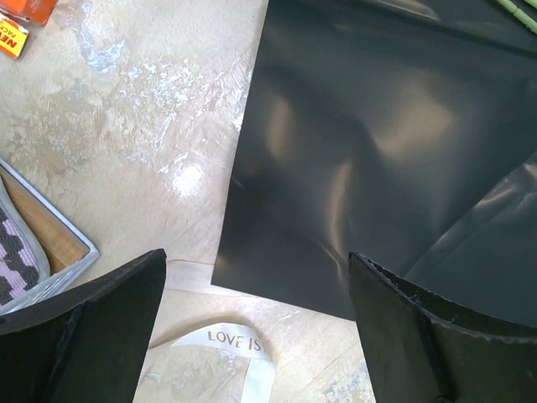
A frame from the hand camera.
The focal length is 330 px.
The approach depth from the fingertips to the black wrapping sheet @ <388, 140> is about 14.2 cm.
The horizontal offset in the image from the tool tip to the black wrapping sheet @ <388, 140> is 10.6 cm to the right.
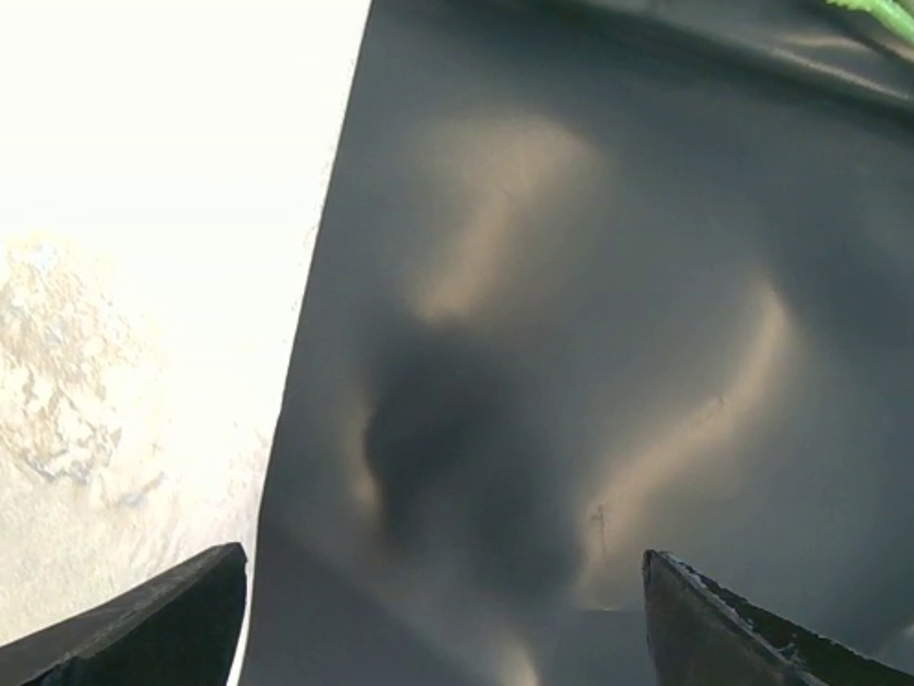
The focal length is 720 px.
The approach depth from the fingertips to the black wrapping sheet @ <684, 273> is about 9.6 cm.
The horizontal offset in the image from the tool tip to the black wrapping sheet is 6.8 cm to the right.
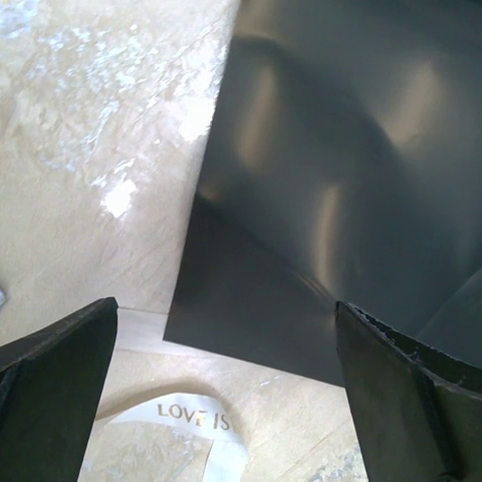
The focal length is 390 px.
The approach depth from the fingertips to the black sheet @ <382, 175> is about 11.4 cm.
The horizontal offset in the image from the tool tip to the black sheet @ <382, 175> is 9.4 cm to the right.
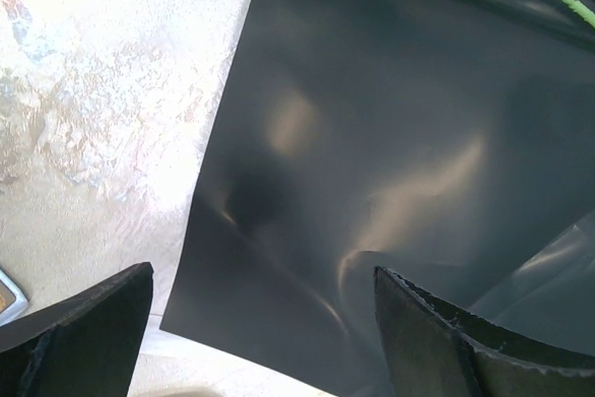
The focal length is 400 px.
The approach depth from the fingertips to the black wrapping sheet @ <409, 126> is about 11.5 cm.
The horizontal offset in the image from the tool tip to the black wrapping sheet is 8.5 cm to the right.
